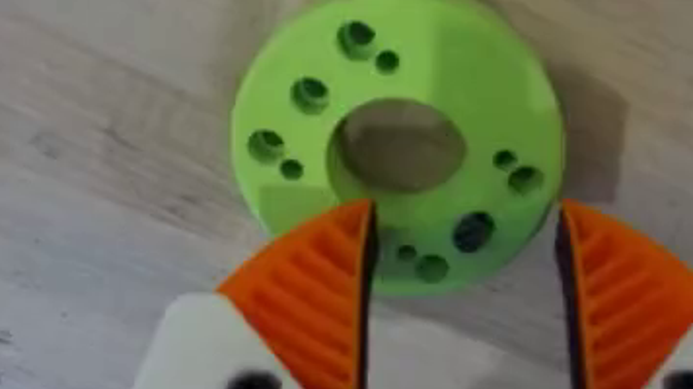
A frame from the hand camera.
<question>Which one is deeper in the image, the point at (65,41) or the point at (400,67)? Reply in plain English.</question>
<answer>Probably the point at (65,41).</answer>
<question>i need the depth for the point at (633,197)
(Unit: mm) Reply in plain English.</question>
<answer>The camera is 203 millimetres from the point at (633,197).</answer>
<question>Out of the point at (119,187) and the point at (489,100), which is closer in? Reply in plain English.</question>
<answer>Looks like the point at (489,100).</answer>
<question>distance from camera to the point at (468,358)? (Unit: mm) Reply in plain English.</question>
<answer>Around 242 millimetres.</answer>
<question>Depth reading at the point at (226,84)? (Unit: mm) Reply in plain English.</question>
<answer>It's about 206 millimetres away.</answer>
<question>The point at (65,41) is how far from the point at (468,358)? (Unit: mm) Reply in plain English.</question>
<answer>Just about 157 millimetres.</answer>
